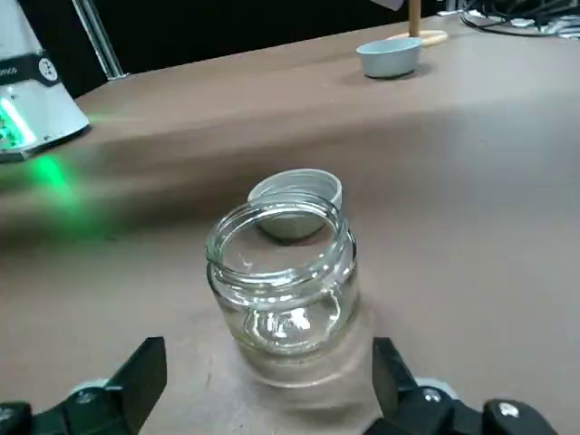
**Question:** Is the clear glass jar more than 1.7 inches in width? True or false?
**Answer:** true

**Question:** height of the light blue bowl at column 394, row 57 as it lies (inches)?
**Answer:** approx. 1.8 inches

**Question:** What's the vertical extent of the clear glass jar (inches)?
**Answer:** approx. 2.1 inches

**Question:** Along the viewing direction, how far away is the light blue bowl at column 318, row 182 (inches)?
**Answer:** approx. 13.1 inches

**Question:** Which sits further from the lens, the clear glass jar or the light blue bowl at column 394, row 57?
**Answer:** the light blue bowl

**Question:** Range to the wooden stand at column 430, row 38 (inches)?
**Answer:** approx. 31.5 inches

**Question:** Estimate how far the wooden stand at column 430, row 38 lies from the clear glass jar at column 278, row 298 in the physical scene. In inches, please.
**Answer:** approx. 32.7 inches

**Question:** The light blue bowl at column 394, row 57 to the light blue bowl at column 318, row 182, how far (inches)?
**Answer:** approx. 15.5 inches

